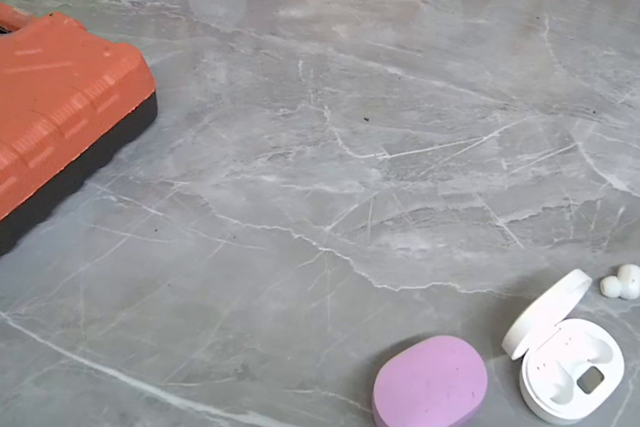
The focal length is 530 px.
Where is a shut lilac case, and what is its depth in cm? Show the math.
Position in the image: (430, 390)
Endpoints: (375, 423), (481, 357)
Span in the image = sqrt((481 - 375)**2 + (423 - 357)**2) = 125 px
Physical span ~ 6.1 cm
Distance from the camera = focal length * physical span / span in the image = 530 * 6.1 / 125 = 25.9 cm
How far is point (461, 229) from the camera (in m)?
0.35
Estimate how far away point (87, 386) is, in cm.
27.2
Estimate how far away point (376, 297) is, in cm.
31.4
